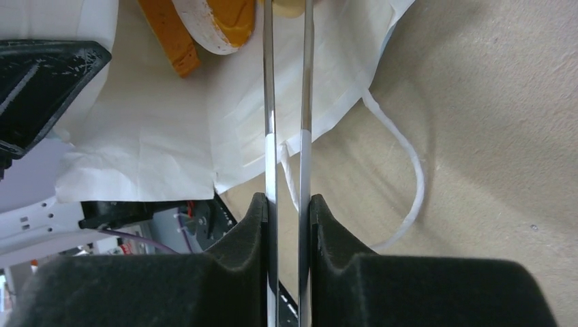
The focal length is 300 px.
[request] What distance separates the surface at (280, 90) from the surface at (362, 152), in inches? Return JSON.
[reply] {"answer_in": 3.2}
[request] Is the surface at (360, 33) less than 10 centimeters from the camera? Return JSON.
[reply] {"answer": false}
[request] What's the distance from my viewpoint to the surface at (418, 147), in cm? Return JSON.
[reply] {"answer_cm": 17.9}
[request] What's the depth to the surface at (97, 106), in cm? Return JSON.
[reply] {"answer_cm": 22.5}
